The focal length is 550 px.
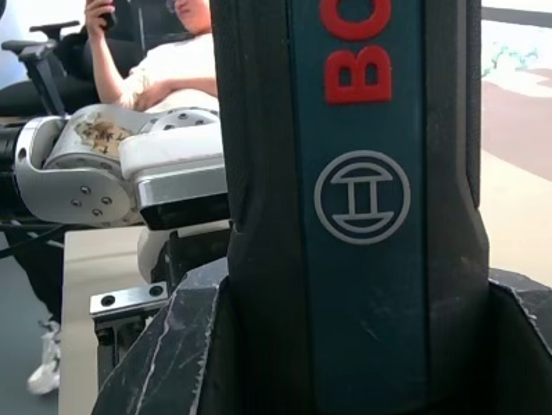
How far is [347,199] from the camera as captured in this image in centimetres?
6.5

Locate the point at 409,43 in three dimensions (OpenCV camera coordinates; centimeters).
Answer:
(1.6, -1.9, 6.2)

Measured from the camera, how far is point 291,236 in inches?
2.67

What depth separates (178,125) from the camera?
0.872ft

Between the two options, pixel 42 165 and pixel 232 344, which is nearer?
pixel 232 344

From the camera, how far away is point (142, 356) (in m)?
0.066

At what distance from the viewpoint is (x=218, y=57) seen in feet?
0.230

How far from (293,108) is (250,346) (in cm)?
3.3

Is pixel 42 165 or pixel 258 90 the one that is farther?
pixel 42 165

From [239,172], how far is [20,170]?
0.257 metres

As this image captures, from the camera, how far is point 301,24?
0.205 ft

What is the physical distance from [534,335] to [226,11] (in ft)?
0.178

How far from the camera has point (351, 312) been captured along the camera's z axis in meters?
0.069

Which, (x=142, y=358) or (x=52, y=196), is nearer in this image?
(x=142, y=358)

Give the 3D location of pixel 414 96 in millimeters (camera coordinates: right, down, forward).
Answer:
(16, -13, 64)

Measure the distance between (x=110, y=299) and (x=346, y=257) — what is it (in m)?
0.166

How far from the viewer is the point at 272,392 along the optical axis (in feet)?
0.245
